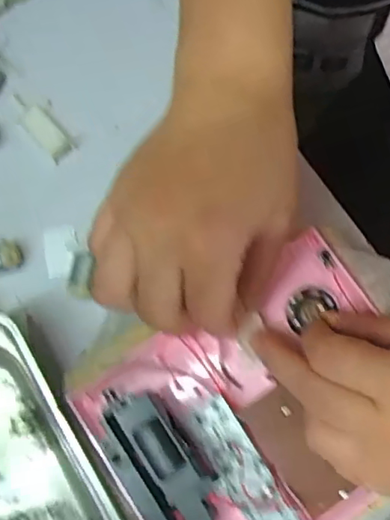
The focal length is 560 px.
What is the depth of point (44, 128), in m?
0.366
